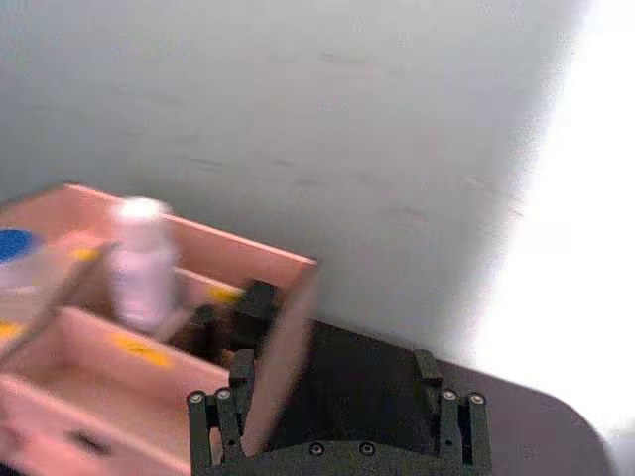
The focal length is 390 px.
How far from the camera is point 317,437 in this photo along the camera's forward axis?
34.2 centimetres

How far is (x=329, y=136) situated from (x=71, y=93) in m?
0.305

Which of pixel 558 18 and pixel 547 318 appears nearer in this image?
pixel 558 18

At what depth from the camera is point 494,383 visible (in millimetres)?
419

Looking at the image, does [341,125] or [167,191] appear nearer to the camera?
[341,125]

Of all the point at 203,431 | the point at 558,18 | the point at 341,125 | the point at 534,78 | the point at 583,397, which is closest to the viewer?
the point at 203,431

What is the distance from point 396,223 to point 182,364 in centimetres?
24.0

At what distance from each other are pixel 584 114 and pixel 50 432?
457 millimetres

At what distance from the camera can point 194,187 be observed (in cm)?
45.2

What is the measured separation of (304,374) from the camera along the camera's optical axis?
397 mm

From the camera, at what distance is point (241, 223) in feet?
1.499

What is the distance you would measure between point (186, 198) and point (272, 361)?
10.12 inches

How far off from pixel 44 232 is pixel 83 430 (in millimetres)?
229

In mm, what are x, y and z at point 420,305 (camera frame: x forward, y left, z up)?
(438, -118, -76)

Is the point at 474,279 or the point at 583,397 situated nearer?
the point at 474,279

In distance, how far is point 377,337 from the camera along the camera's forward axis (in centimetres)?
47.8

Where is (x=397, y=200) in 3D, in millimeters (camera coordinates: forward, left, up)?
(387, -81, 37)

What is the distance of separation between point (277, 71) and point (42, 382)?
12.71 inches

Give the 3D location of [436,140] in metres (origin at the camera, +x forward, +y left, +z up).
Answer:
(0.348, -0.108, 0.088)

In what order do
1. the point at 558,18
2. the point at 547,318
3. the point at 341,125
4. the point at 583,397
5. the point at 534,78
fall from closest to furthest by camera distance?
1. the point at 558,18
2. the point at 534,78
3. the point at 341,125
4. the point at 547,318
5. the point at 583,397

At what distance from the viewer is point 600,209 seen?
335mm

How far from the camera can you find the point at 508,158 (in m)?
0.338

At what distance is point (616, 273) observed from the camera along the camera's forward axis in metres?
0.358
